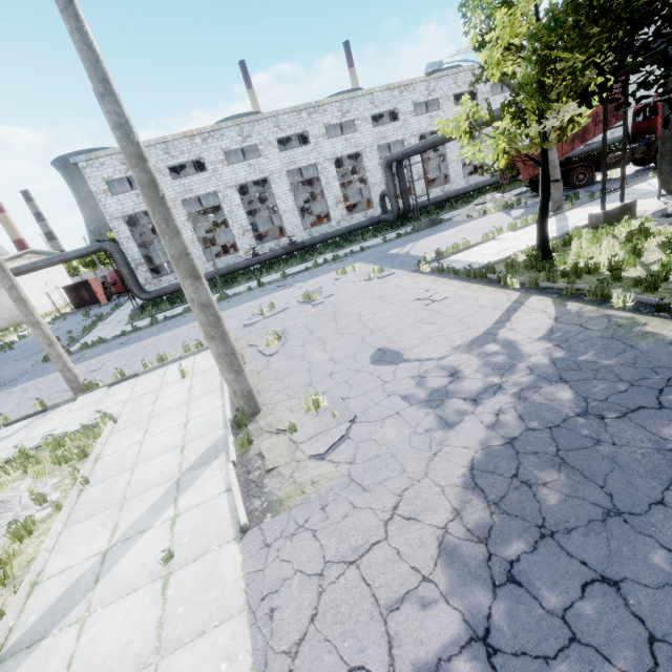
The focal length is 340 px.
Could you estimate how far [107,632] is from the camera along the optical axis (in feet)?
12.9

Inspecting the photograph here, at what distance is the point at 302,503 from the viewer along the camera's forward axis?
4852 mm

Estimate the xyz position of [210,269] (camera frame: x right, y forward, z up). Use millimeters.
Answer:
(-10876, 29125, 5779)

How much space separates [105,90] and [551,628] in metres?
8.57

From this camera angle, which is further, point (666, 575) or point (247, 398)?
point (247, 398)

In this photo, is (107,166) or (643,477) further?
(107,166)

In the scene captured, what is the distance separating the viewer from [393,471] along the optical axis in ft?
16.1

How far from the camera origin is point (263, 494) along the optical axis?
523cm

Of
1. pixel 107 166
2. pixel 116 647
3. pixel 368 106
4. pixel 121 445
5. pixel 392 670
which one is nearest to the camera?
pixel 392 670

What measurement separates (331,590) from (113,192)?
36.8 metres

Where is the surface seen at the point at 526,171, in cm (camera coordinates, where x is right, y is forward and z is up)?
(1207, 2128, 1041)

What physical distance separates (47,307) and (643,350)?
61.2 metres

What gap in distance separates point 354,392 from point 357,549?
3.43 meters

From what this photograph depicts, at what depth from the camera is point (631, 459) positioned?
4070mm

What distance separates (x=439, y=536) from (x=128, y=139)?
725 cm

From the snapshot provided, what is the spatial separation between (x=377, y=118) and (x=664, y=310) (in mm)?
44566

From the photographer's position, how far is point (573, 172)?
2088 cm

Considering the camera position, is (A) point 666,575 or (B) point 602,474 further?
(B) point 602,474

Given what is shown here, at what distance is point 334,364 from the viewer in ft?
28.1

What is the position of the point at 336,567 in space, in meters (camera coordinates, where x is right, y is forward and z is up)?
(0.01, 3.88, -2.67)

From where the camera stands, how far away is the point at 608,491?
3.80m

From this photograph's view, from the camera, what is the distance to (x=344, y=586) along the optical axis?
12.0 feet

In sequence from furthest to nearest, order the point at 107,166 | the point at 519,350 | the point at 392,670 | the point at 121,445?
the point at 107,166 → the point at 121,445 → the point at 519,350 → the point at 392,670
